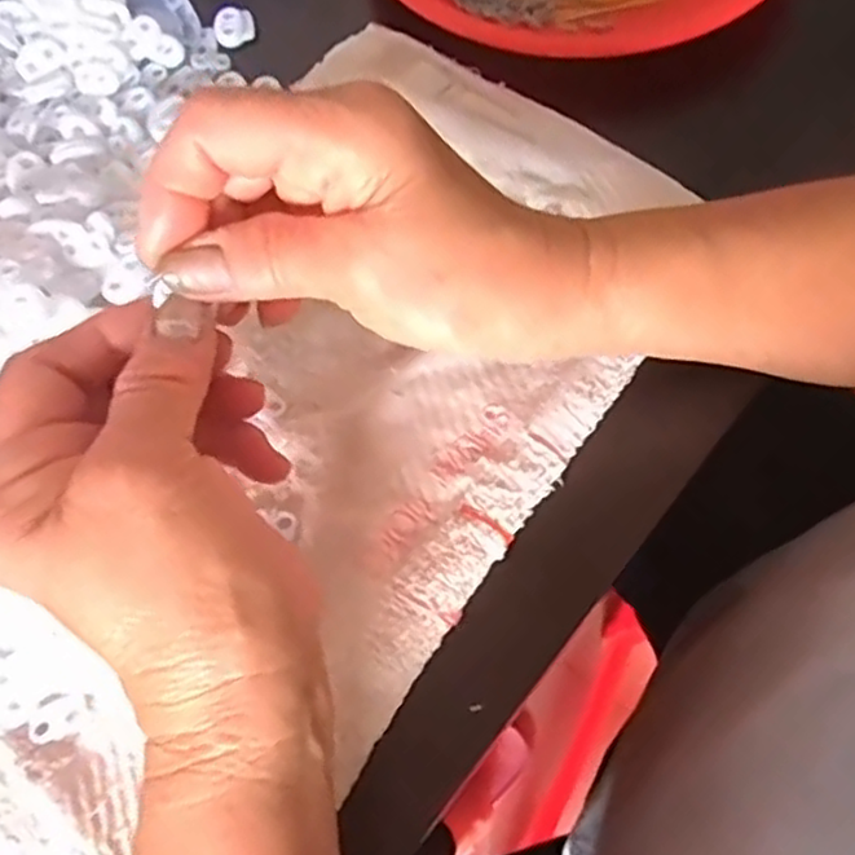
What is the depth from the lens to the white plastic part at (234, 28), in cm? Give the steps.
Edges: (212, 28), (256, 28)
True size across the line of sight ≈ 2.2 cm
Size in pixels = 256 - 212 = 44 px
Focal length ≈ 840 px
Depth = focal length * true size / size in pixels = 840 * 2.2 / 44 = 42.0 cm
